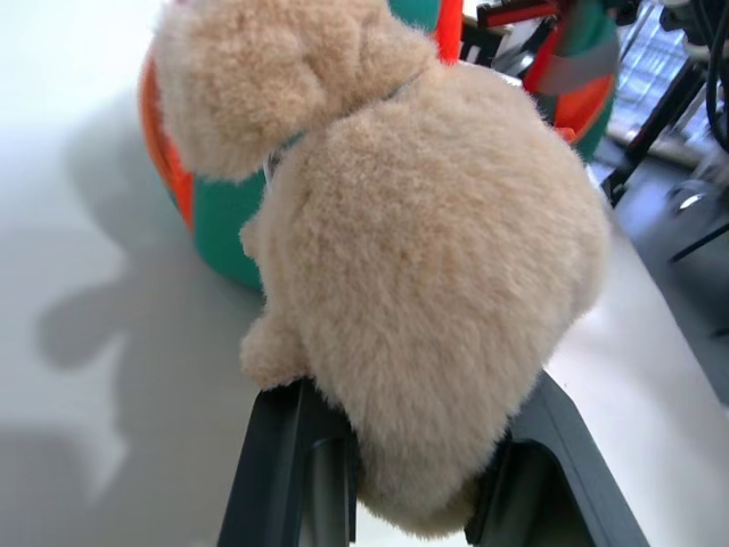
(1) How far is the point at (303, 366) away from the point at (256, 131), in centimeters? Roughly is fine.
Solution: approx. 4 cm
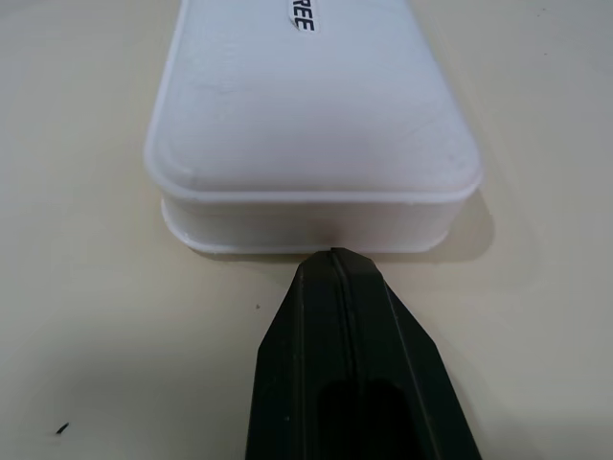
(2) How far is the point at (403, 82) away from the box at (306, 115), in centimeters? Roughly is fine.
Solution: approx. 3 cm
